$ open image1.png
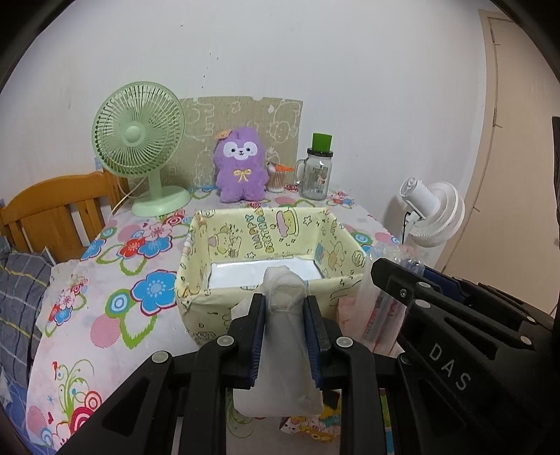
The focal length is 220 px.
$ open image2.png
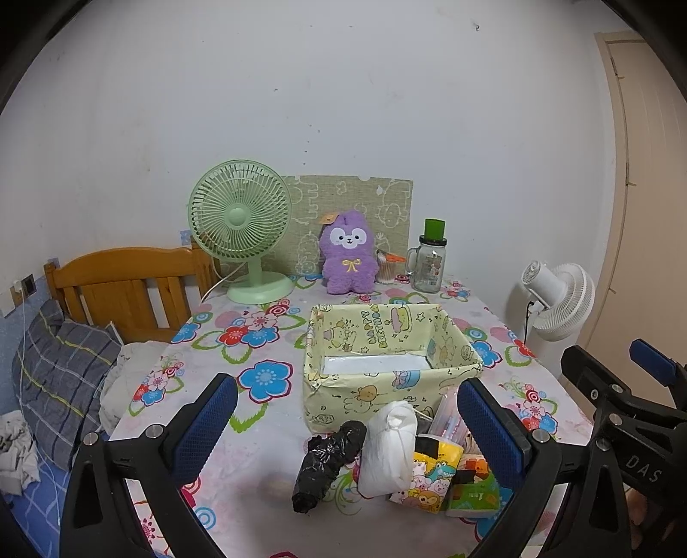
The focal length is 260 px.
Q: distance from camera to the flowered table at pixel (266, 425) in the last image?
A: Judging by eye, the flowered table at pixel (266, 425) in the last image is 29.8cm from the camera.
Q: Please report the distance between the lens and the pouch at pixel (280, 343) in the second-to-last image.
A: The camera sees the pouch at pixel (280, 343) in the second-to-last image at a depth of 10.0cm.
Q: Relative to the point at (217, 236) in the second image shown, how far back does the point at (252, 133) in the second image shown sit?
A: The depth offset of the point at (252, 133) in the second image shown relative to the point at (217, 236) in the second image shown is 10.3cm.
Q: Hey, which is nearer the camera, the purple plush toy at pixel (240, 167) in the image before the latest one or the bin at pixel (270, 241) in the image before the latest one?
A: Of the purple plush toy at pixel (240, 167) in the image before the latest one and the bin at pixel (270, 241) in the image before the latest one, the one in front from the camera's view is the bin.
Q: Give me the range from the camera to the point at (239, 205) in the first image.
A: Seen from the camera, the point at (239, 205) in the first image lies at a depth of 54.3cm.
